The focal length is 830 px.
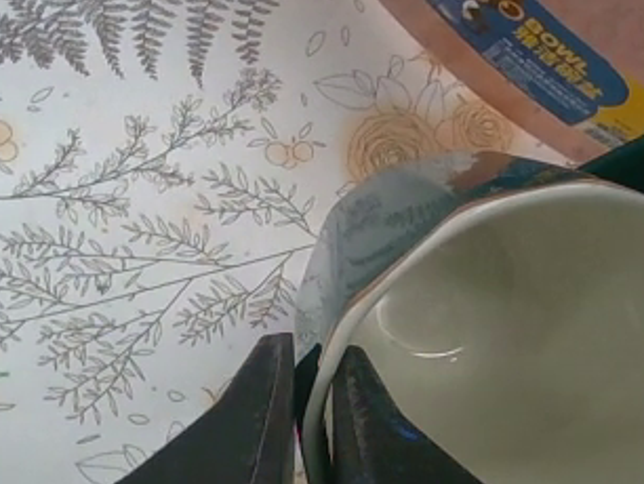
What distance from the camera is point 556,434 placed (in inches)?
6.97

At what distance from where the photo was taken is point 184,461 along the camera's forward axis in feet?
0.294

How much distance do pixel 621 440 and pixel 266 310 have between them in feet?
0.569

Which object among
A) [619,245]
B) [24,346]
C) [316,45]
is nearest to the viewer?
[619,245]

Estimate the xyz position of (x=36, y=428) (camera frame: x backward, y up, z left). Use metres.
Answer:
(-0.291, -0.066, 0.101)

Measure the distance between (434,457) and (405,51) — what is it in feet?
0.903

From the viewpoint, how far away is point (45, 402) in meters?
0.293

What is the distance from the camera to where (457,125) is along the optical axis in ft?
1.132

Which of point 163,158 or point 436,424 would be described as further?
point 163,158

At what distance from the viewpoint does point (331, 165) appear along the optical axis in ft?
1.085

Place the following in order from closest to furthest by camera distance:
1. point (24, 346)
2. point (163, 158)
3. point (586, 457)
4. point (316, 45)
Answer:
1. point (586, 457)
2. point (24, 346)
3. point (163, 158)
4. point (316, 45)

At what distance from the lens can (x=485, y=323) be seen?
20.7cm

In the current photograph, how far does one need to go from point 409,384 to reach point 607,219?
94 millimetres

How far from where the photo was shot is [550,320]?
0.184 meters

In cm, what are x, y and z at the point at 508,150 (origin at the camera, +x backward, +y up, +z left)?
(-34.8, 3.8, -7.8)

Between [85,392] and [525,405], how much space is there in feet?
0.563

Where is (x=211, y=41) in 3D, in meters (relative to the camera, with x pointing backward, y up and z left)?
(-0.330, 0.079, 0.044)

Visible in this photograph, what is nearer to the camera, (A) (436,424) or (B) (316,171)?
(A) (436,424)

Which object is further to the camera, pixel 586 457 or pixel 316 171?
pixel 316 171

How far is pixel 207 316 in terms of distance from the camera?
1.018 ft

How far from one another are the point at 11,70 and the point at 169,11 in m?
0.065

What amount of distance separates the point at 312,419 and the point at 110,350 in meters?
0.193

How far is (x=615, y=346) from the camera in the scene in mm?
165
